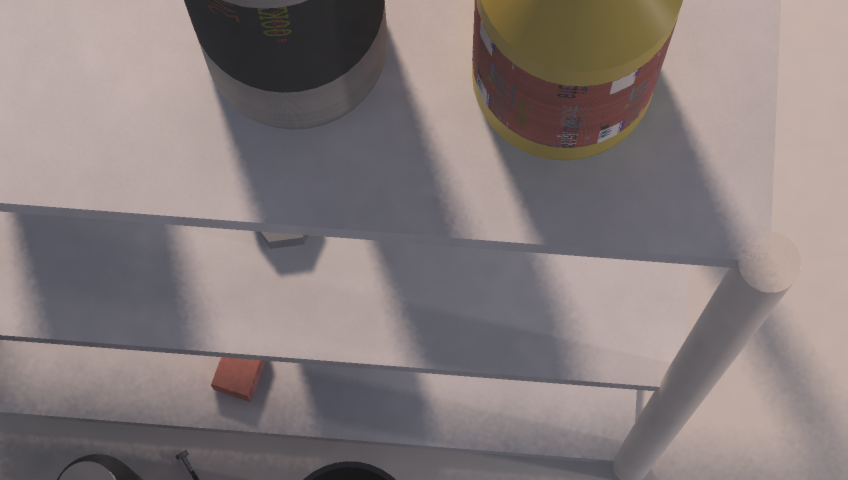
From this vantage point, how far off is the block at (237, 377) (cm)? Answer in JSON.

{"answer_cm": 113.7}

Which object lies further away from the lens, the spot at pixel (559, 316) or the spot at pixel (751, 267)? Answer in JSON.

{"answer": "spot at pixel (559, 316)"}

How far apart, point to point, are the spot at pixel (333, 381) and the block at (237, 377) (cm)? Answer in JSON.

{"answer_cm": 5.4}

What's the distance from my viewpoint to the spot at pixel (210, 405) (cm)? Answer in JSON.

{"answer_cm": 115.2}

Compute the depth of the spot at pixel (703, 293) in camera coordinates. Give it in cm. Answer in JSON.

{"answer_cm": 117.6}

Guess how far the spot at pixel (333, 381) is from the lens. Give it in cm. Answer in JSON.

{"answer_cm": 115.4}

